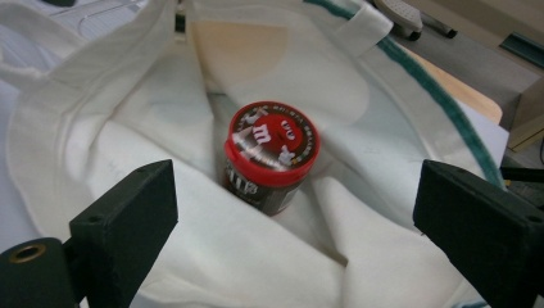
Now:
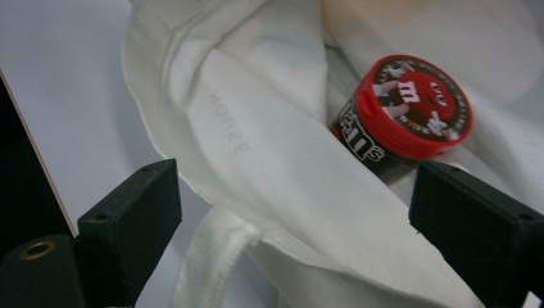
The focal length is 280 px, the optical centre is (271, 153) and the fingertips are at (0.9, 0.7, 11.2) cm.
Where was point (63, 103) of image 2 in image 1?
out of view
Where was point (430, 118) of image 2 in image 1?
[280, 152]
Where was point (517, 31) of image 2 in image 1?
[347, 67]
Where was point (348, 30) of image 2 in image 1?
[228, 80]
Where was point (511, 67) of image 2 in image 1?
[352, 92]
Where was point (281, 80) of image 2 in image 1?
[172, 137]
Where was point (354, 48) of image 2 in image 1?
[236, 95]
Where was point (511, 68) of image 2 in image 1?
[352, 93]
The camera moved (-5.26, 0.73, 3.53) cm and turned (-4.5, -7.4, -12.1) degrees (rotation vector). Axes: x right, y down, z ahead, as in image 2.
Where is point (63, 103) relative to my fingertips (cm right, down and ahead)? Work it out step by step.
In image 1: out of view, so can't triangulate
Depth ≈ 19.0 cm
Right of the camera ≈ -14.3 cm
Down from the camera ≈ -3.5 cm
From the fingertips = (right, down, depth) - fingertips = (-14.3, -3.5, 19.0) - (0.9, 0.7, 11.2) = (-15.2, -4.2, 7.8) cm
Between the fingers? no
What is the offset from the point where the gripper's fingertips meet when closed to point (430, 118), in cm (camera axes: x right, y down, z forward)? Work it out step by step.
In image 1: (280, 152)
Lens distortion: small
Without the rotation = (280, 152) rotated by (4.5, 7.4, 12.1) degrees = (319, 136)
Disparity in x = 319 - 430 = -111 px
Pixels from centre = 319 - 271 = 48 px
Depth = (focal length · move right - pixels from centre · move ahead) / disparity = (280 · (-5.26) - 48 · 3.53) / (-111) = (-1472.8 - 169.44) / (-111) = -1642.24 / (-111) = 14.8 cm
Right of the camera = (x - centre x) · depth / focal length = (430 - 271) · 14.8 / 280 = 8.4 cm
Down from the camera = (y - centre y) · depth / focal length = (118 - 153) · 14.8 / 280 = -1.9 cm
From the fingertips = (right, down, depth) - fingertips = (8.4, -1.9, 14.8) - (0.9, 0.7, 11.2) = (7.5, -2.6, 3.6) cm
Between the fingers? no
